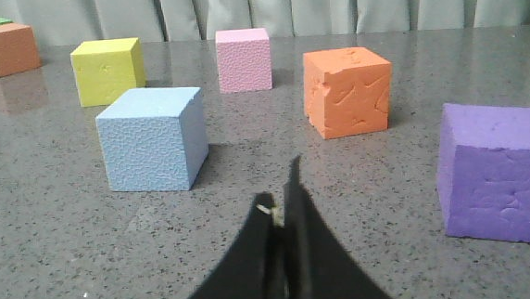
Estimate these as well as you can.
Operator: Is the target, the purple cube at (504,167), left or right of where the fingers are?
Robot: Right for the purple cube at (504,167).
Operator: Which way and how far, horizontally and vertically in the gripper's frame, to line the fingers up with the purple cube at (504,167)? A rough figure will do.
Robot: It's 0.12 m to the right and 0.05 m down.
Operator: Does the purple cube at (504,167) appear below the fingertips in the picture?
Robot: No.
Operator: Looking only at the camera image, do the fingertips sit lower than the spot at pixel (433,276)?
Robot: No.
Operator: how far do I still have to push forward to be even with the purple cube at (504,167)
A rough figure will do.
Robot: That'd be 0.12 m.
